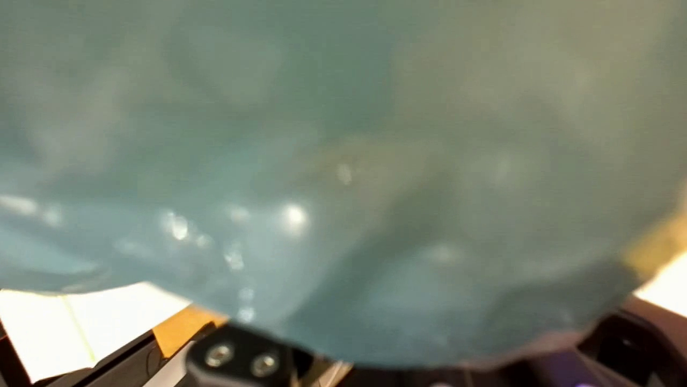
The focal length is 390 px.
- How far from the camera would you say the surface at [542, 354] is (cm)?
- about 7.8cm
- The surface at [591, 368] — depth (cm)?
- about 7.5cm
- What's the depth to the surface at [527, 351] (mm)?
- about 81mm
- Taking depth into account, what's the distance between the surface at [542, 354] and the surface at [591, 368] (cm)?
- about 0.9cm
